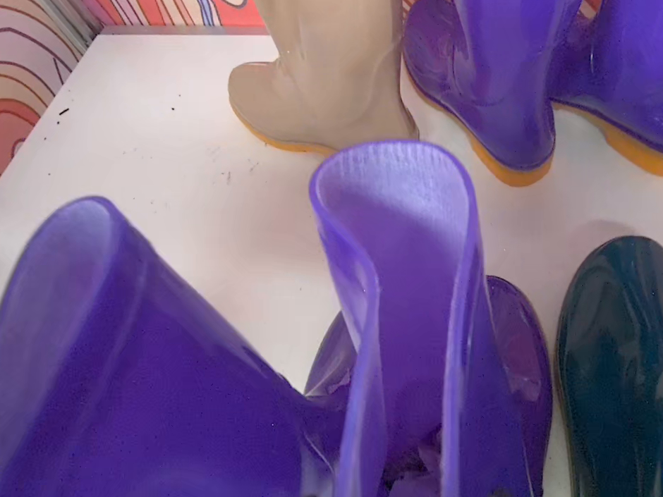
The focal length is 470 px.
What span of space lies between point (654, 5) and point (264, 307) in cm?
37.2

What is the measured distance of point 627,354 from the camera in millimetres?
267

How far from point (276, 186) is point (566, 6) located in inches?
12.59

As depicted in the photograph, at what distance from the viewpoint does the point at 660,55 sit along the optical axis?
0.298m

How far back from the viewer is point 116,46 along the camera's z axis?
2.337ft

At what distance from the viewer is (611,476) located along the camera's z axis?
23.8cm

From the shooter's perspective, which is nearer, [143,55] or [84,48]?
[143,55]

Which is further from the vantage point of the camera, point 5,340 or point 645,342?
point 645,342

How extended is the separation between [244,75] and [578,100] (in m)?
0.341

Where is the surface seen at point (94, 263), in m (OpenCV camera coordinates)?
(-0.062, 0.004, 0.140)

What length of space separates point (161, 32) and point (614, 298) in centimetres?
66.3

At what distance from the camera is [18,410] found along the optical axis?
0.408 ft

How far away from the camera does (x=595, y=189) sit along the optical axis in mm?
391

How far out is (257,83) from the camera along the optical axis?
506mm

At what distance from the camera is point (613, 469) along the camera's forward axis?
9.40 inches

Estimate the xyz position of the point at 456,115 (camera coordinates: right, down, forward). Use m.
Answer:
(0.119, -0.117, 0.432)

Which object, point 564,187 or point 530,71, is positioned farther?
point 564,187

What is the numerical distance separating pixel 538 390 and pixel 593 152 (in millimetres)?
226

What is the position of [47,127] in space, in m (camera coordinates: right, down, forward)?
(-0.349, -0.142, 0.663)

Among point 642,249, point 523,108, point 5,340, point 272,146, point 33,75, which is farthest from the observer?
point 33,75

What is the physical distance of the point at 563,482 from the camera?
30.3 centimetres

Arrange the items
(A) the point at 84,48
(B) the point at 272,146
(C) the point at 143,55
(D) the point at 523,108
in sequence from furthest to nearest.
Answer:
(A) the point at 84,48 → (C) the point at 143,55 → (B) the point at 272,146 → (D) the point at 523,108

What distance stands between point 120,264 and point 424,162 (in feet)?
0.298
